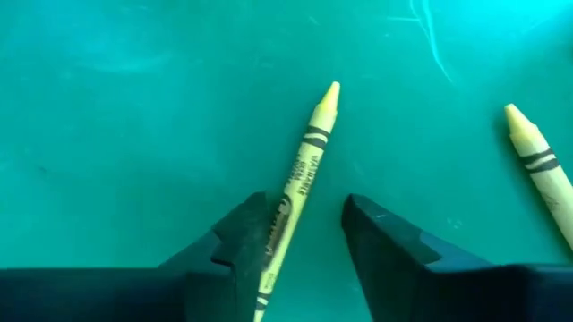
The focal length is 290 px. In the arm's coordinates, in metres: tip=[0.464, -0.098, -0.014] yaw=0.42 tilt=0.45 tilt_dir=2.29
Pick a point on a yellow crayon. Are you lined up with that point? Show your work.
Yellow crayon: pixel (304, 170)
Going straight down, the gripper lands at: (312, 208)
Offset right in the image ≈ -0.001 m
Offset up in the image ≈ 0.014 m
Image right, in the arm's axes = (cos(yaw), sin(yaw)) = (cos(0.42), sin(0.42)) = (0.913, 0.408)
Image up, in the arm's axes = (-sin(yaw), cos(yaw)) = (-0.408, 0.913)
Move = offset right × image right + offset up × image up = -0.001 × (0.913, 0.408) + 0.014 × (-0.408, 0.913) = (-0.007, 0.012) m
Goal = tip + move = (0.464, -0.098) + (-0.007, 0.012) = (0.457, -0.086) m
Length of the move = √((-0.007)² + 0.012²) = 0.014 m
Lined up (within 0.02 m)? 0.014 < 0.02, so yes
